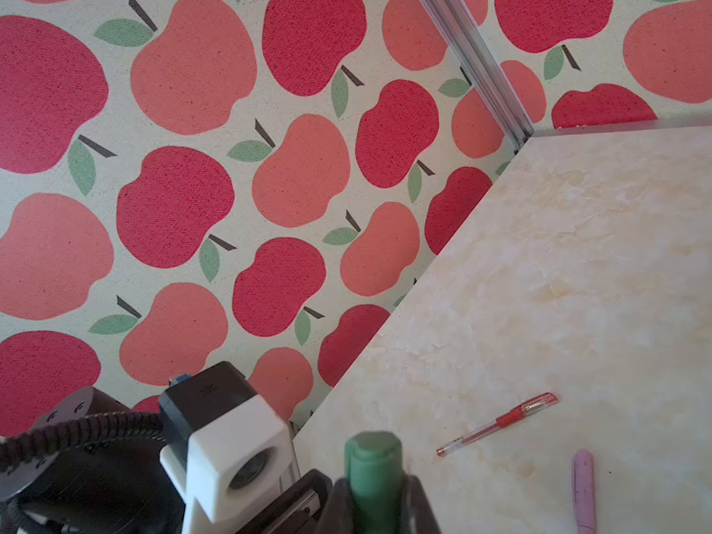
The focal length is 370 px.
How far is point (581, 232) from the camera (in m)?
0.488
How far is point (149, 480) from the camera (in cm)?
20.1
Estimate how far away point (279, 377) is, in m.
0.718
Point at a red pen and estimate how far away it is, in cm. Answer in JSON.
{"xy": [546, 399], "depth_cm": 38.7}
